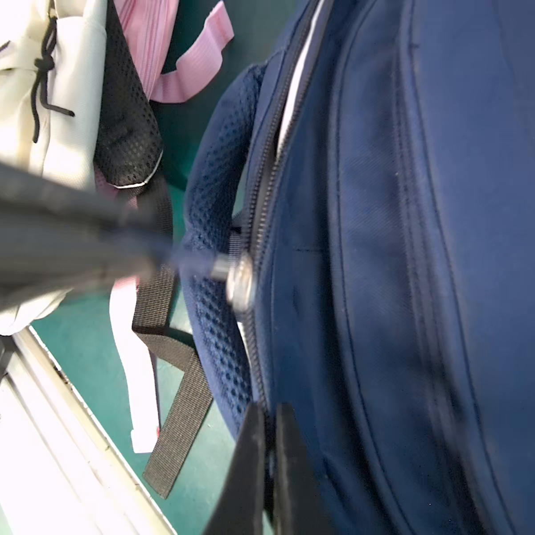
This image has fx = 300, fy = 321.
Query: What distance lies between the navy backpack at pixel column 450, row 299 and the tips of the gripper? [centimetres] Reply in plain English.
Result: Roughly 7.0 centimeters.
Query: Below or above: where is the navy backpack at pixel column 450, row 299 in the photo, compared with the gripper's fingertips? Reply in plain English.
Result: The navy backpack at pixel column 450, row 299 appears above the gripper's fingertips in the photo.
